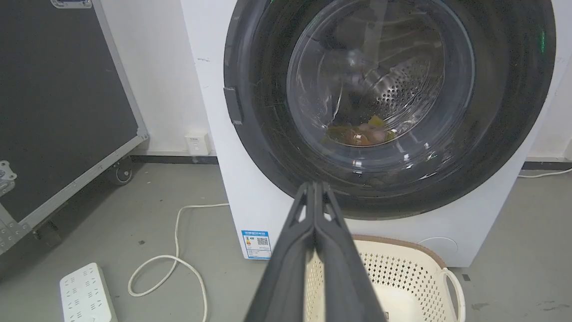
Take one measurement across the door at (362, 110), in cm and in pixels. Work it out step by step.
Physical span ≈ 48.8 cm
Endpoints: (228, 110), (539, 110)
Span in pixels = 539 − 228 = 311 px
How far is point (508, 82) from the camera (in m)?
0.355
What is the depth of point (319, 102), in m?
0.457
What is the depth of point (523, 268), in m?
0.664
